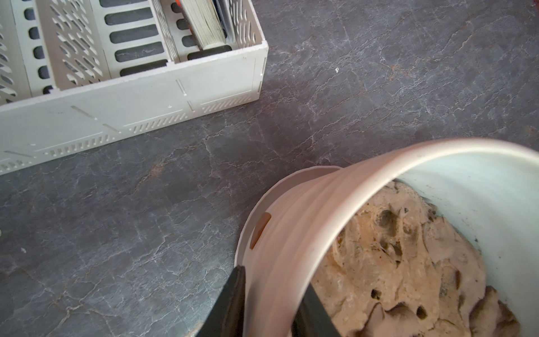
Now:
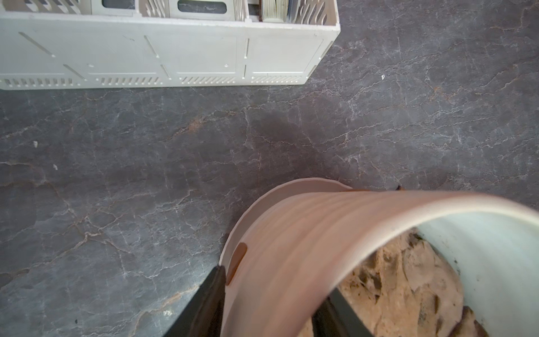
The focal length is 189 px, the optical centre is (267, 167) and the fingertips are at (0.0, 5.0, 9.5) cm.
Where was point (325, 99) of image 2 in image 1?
[283, 108]
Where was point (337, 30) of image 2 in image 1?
[264, 47]
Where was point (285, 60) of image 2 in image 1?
[226, 86]
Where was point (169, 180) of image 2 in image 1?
[142, 232]
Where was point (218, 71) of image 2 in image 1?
[165, 113]
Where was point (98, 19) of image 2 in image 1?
[15, 106]
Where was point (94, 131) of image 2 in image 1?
[56, 203]
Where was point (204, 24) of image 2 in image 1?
[126, 80]
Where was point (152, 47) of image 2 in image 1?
[85, 112]
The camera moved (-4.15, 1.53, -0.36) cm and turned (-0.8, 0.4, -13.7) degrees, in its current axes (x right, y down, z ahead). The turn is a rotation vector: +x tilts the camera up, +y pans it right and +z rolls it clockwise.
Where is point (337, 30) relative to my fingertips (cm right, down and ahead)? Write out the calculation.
Same point in image 1: (264, 47)
Lens distortion: small
Corrected for the turn = (264, 47) rotated by (0.8, -0.4, 13.7) degrees = (292, 46)
Parallax in x = 292 − 337 = -45 px
Pixels from centre = 292 − 267 = 25 px
Depth = (focal length × move right − pixels from centre × move ahead) / parallax = (189 × (-4.15) − 25 × (-0.36)) / (-45) = (-784.35 − (-9)) / (-45) = -775.35 / (-45) = 17.2 cm
Right of the camera ≈ 6.3 cm
Down from the camera ≈ -11.7 cm
Offset = (right, down, depth) − fingertips = (6.3, -11.7, 17.2) − (0.0, 5.0, 9.5) = (6.3, -16.7, 7.7) cm
Is that point where the fingertips would close? no
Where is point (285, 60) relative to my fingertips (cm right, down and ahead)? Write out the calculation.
Same point in image 1: (226, 86)
Lens distortion: small
Corrected for the turn = (226, 86) rotated by (0.8, -0.4, 13.7) degrees = (245, 75)
Parallax in x = 245 − 285 = -40 px
Pixels from centre = 245 − 267 = -22 px
Depth = (focal length × move right − pixels from centre × move ahead) / parallax = (189 × (-4.15) − (-22) × (-0.36)) / (-40) = (-784.35 − 7.92) / (-40) = -792.27 / (-40) = 19.8 cm
Right of the camera ≈ 1.8 cm
Down from the camera ≈ -10.5 cm
Offset = (right, down, depth) − fingertips = (1.8, -10.5, 19.8) − (0.0, 5.0, 9.5) = (1.8, -15.5, 10.3) cm
Is that point where the fingertips would close? no
